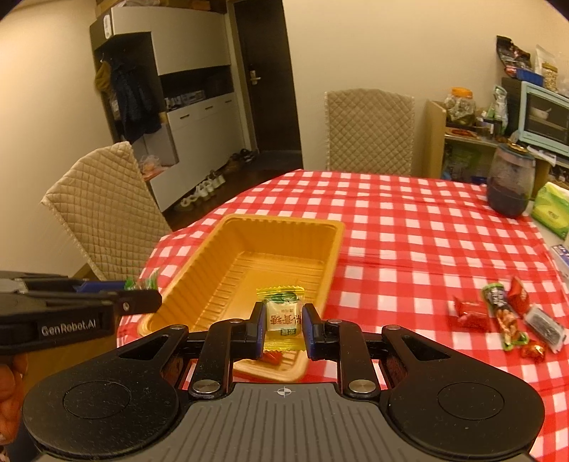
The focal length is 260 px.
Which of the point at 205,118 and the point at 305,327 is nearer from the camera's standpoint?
the point at 305,327

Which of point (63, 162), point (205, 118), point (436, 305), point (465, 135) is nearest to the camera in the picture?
point (436, 305)

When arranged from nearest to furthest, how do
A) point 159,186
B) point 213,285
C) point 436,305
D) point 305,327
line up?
point 305,327 < point 436,305 < point 213,285 < point 159,186

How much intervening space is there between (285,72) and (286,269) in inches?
118.50

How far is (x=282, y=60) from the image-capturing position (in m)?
2.56

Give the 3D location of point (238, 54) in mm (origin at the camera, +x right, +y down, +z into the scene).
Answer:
(-545, -2315, 2574)

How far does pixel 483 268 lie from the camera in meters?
0.37

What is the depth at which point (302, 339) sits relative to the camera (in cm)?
12.8

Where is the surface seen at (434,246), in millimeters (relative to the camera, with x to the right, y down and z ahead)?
(277, 2, 435)

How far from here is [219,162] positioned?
9.243 feet

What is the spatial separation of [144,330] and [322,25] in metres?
1.54

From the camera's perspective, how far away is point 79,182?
2.263 feet

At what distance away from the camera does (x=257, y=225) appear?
1.507ft

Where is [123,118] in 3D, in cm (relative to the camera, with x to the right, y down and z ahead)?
(-130.8, -103.8, 170.1)

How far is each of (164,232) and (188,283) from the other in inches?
31.81

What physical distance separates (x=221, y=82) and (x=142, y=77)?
1167 millimetres

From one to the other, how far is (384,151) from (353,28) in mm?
710

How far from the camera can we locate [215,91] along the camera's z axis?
8.610ft

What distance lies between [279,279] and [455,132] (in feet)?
3.31

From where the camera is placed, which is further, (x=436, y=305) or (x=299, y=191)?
(x=299, y=191)

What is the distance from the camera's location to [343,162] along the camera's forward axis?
49.54 inches

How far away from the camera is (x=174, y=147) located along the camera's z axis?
2.14 metres

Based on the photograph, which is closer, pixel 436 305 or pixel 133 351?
pixel 133 351
